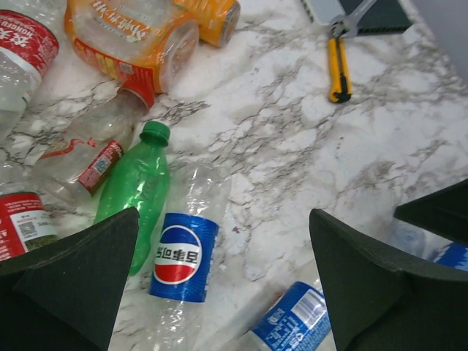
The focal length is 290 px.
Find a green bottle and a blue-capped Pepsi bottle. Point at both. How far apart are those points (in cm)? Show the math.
Green bottle: at (137, 183), depth ≈ 27.0 cm
Blue-capped Pepsi bottle: at (200, 186), depth ≈ 29.0 cm
Difference in the image plane ≈ 5.8 cm
Depth difference = 29.0 − 27.0 = 2.0 cm
Distance = √(difference in the image plane² + depth difference²) = √(5.8² + 2.0²) = 6.1 cm
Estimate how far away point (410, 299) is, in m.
0.064
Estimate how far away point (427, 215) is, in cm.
27.5
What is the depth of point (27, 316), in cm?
7.0
